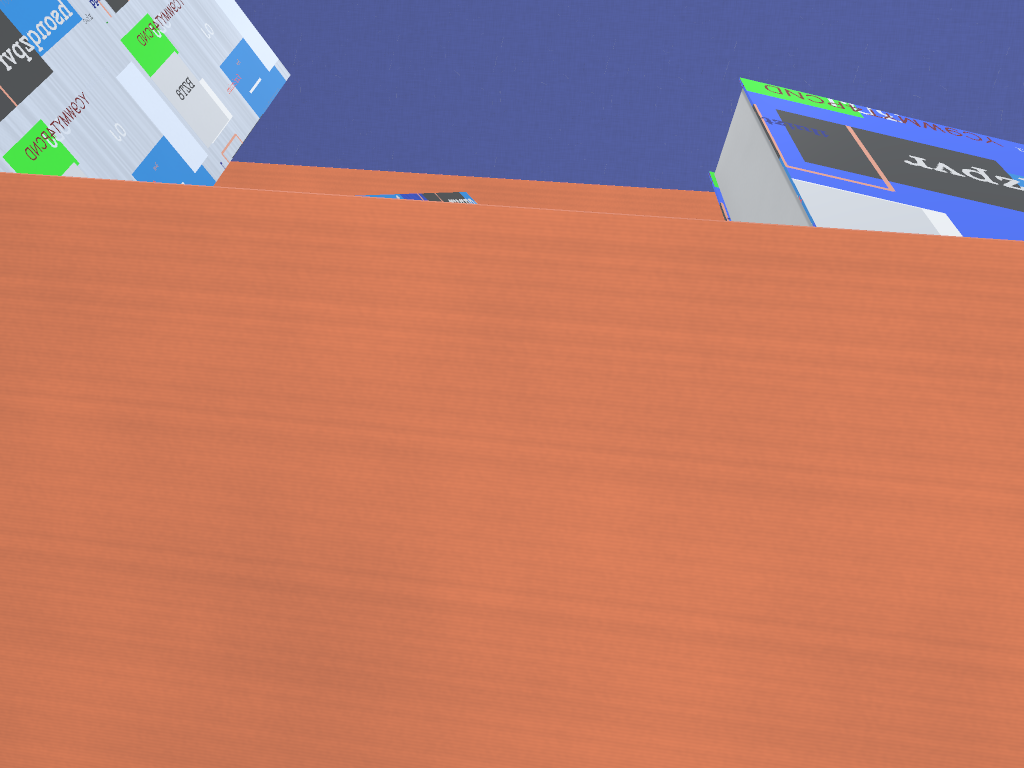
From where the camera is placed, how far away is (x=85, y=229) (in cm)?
16.9

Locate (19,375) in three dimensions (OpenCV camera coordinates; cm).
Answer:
(-6.8, -0.1, 17.4)

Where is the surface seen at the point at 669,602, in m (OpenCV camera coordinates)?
(0.020, 0.028, 0.163)

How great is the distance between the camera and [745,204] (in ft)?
1.23

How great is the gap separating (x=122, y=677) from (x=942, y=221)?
237mm

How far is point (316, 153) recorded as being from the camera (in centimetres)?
363.3

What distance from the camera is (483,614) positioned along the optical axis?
6.59 inches

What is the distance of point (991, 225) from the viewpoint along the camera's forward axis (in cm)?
33.3

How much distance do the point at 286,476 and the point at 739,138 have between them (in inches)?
10.46

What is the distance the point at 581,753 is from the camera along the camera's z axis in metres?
0.17

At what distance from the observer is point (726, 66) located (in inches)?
123.37

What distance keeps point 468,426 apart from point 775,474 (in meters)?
0.04

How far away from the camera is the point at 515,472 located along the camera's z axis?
0.16m

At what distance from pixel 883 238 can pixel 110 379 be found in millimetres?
102

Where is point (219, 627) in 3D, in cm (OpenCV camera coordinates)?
(-4.0, 3.4, 17.5)

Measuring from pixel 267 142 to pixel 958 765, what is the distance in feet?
12.12

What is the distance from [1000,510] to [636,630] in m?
0.05

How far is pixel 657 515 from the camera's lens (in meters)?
0.16
